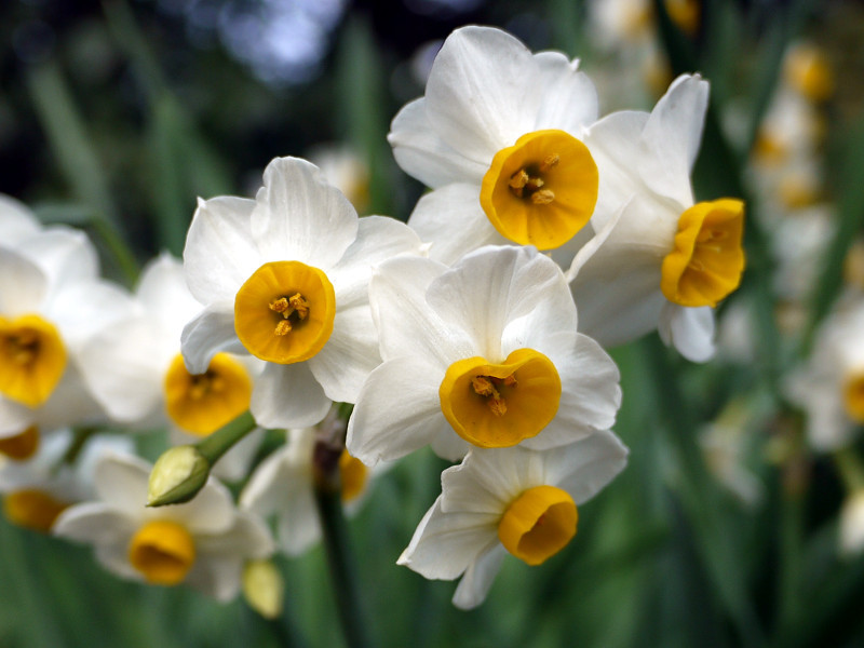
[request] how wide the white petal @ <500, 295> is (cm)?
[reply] 1.9 cm.
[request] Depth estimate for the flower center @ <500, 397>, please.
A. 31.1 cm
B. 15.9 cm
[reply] B. 15.9 cm
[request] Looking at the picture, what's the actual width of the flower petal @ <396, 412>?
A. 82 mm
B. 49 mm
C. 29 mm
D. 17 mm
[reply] D. 17 mm
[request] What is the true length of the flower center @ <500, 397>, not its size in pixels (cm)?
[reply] 1.7 cm.
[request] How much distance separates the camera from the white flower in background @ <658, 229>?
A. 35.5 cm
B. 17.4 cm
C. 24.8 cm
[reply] B. 17.4 cm
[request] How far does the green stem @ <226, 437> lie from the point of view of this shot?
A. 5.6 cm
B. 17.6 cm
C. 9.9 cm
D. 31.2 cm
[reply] B. 17.6 cm
